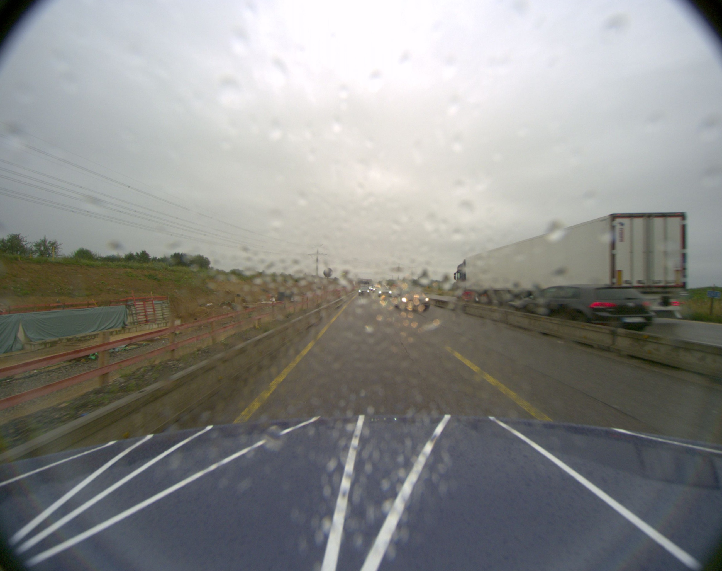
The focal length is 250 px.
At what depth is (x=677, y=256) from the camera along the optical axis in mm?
7777

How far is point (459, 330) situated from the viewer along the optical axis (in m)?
8.96

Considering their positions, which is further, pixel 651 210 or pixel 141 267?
pixel 141 267

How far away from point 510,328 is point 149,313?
1594 inches

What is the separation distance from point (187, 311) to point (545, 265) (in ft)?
150

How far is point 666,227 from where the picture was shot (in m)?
7.75

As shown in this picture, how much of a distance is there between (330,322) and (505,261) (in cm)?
1233

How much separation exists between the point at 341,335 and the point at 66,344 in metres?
28.5

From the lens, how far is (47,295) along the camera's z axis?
2545 cm

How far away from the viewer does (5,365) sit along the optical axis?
16.3 metres

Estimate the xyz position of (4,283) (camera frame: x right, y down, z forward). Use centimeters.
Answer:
(-3355, -42, 2378)

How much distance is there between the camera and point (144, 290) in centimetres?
3700

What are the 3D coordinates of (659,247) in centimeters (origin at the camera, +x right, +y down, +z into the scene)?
(916, -127, 782)

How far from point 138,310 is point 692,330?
141 ft

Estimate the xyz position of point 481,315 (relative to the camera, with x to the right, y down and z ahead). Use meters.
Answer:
(5.40, 1.24, 11.47)

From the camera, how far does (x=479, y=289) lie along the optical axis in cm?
2023

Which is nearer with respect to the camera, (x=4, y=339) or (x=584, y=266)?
(x=584, y=266)

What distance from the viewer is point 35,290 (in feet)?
82.5

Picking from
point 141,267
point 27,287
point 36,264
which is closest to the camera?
point 27,287

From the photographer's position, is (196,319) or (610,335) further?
(196,319)

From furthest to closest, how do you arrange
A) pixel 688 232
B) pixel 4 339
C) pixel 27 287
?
pixel 27 287, pixel 4 339, pixel 688 232

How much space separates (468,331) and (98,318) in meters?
36.4

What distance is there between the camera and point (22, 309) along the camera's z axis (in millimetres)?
22587
